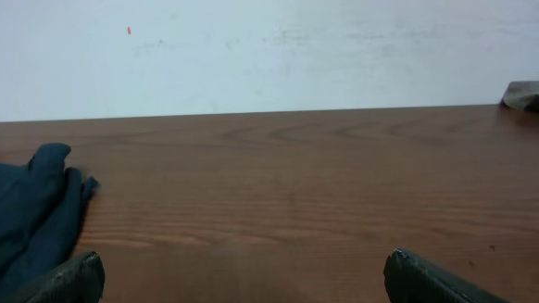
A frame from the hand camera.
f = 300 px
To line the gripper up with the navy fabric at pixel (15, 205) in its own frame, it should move 24.1 centimeters left and 10.8 centimeters down.
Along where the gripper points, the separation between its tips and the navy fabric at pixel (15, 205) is 18.8 centimeters.
